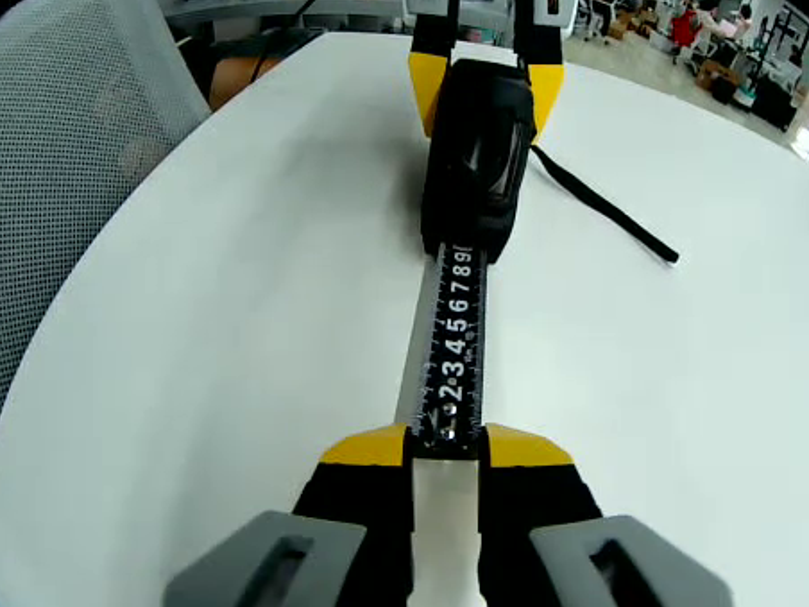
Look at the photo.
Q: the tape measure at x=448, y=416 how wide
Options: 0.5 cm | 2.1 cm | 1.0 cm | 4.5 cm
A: 2.1 cm
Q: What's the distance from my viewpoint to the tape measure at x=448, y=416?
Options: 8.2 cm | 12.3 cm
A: 12.3 cm
